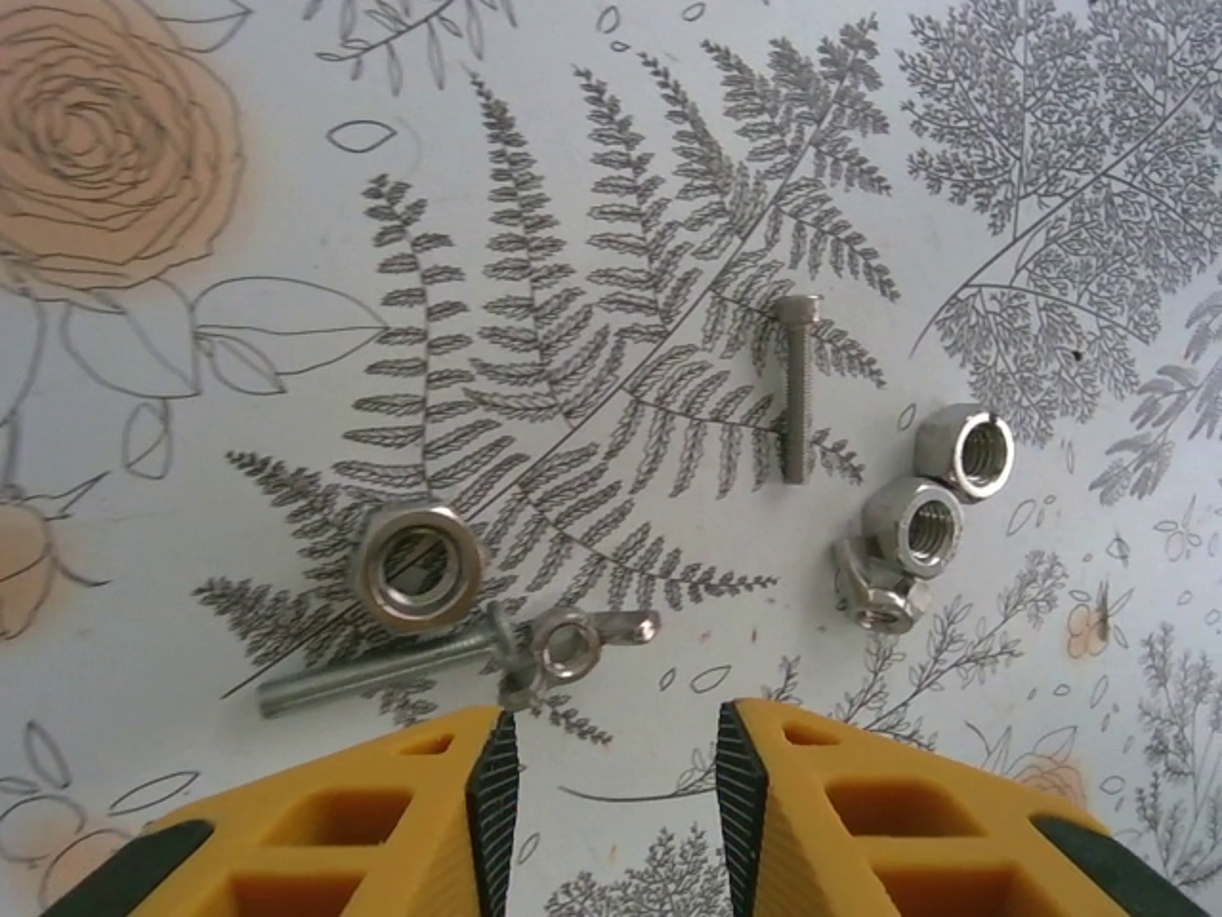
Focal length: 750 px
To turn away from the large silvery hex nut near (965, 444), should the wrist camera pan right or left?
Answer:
Left
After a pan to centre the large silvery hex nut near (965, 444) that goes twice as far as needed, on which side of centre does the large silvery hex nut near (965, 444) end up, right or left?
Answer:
Left
